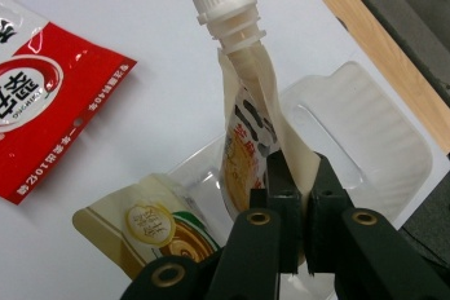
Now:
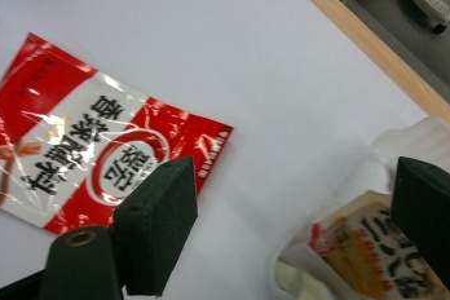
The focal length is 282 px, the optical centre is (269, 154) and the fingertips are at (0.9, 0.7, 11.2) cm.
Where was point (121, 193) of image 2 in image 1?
out of view
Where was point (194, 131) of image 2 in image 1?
[93, 62]
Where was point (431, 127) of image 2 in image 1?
[351, 74]
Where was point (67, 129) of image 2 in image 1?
out of view
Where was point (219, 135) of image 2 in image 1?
[119, 68]
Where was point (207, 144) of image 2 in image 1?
[105, 77]
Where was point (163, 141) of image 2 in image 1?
[58, 71]
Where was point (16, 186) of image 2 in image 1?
out of view
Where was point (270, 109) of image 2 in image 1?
[191, 46]
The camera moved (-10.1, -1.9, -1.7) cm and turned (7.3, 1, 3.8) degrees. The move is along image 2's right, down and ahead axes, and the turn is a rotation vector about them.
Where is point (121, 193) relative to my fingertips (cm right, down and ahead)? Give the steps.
Same point in image 1: out of view, so can't triangulate
Estimated depth ≈ 25.1 cm
Right of the camera = (x - centre x) · depth / focal length = (121 - 269) · 25.1 / 282 = -13.2 cm
Down from the camera = (y - centre y) · depth / focal length = (193 - 154) · 25.1 / 282 = 3.5 cm
Offset = (right, down, depth) - fingertips = (-13.2, 3.5, 25.1) - (0.9, 0.7, 11.2) = (-14.1, 2.8, 13.9) cm
Between the fingers? no
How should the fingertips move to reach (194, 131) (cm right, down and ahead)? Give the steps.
Same point in image 1: (93, 62)
Lens distortion: small
Corrected for the turn = (93, 62) rotated by (-7.3, -1, -3.8) degrees = (87, 111)
Parallax in x = 87 - 194 = -107 px
Pixels from centre = 87 - 269 = -182 px
Depth = (focal length · move right - pixels from centre · move ahead) / parallax = (282 · (-10.1) - (-182) · (-1.7)) / (-107) = (-2848.2 - 309.4) / (-107) = -3157.6 / (-107) = 29.5 cm
Right of the camera = (x - centre x) · depth / focal length = (194 - 269) · 29.5 / 282 = -7.8 cm
Down from the camera = (y - centre y) · depth / focal length = (131 - 154) · 29.5 / 282 = -2.4 cm
Offset = (right, down, depth) - fingertips = (-7.8, -2.4, 29.5) - (0.9, 0.7, 11.2) = (-8.7, -3.1, 18.3) cm
Between the fingers? no
